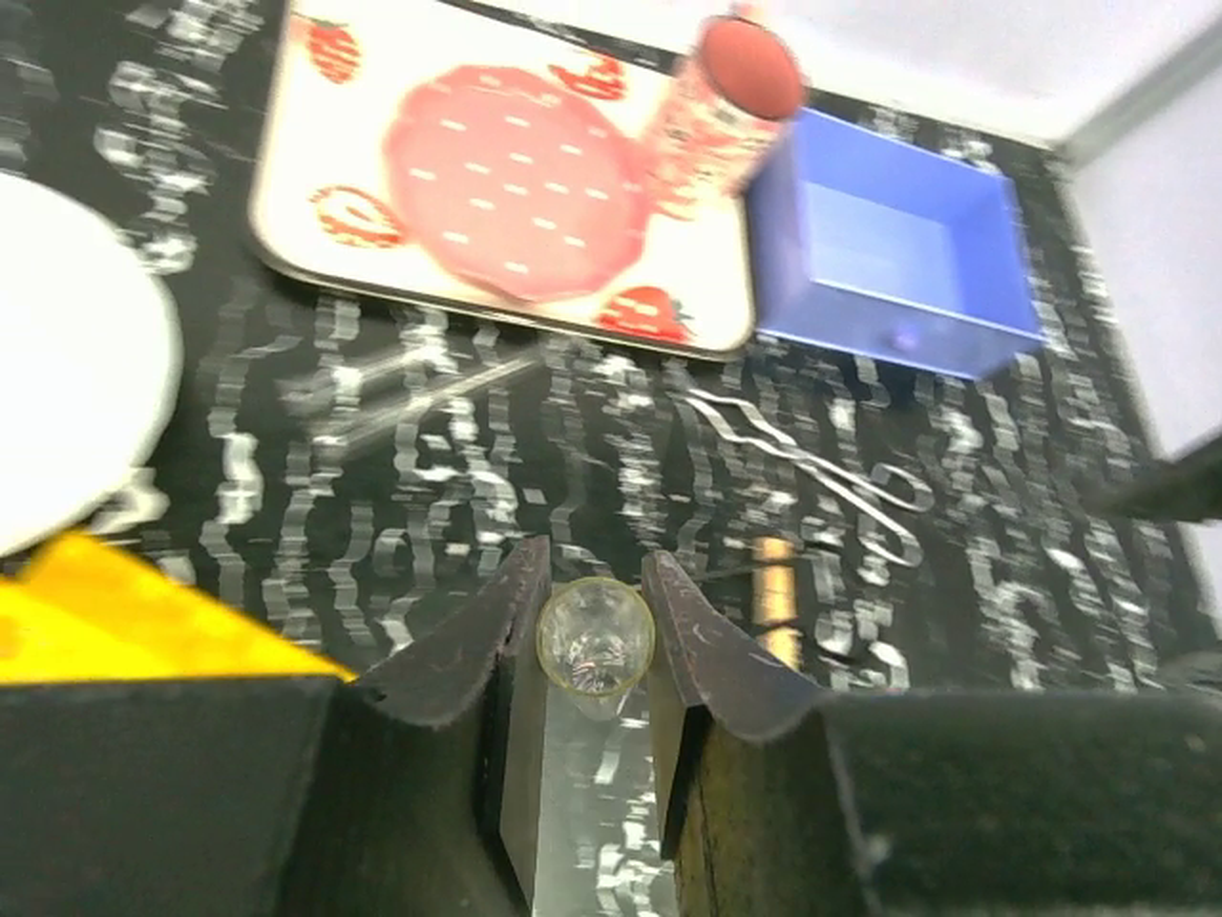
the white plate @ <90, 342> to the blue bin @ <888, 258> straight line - 0.598 m
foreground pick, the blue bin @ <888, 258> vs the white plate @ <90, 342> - the white plate
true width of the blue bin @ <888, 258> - 0.241 m
